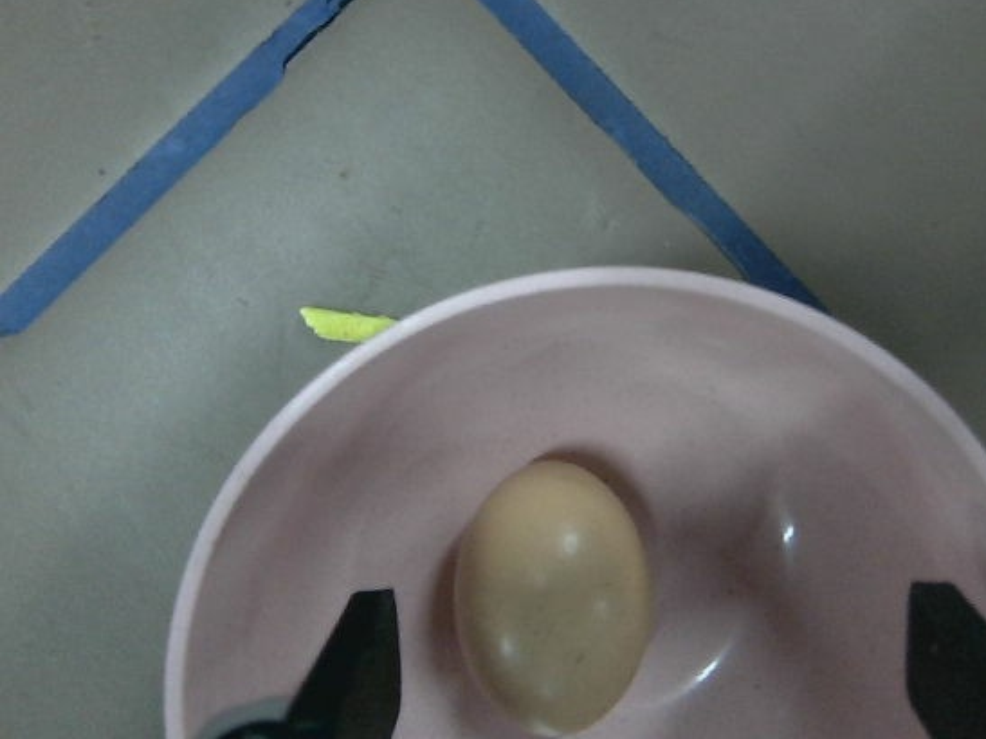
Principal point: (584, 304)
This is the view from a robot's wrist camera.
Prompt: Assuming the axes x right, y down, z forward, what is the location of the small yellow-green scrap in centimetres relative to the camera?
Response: (-6.1, 0.5, 20.3)

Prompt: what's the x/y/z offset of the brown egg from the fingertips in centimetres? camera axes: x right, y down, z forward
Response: (-1.8, 0.5, 1.3)

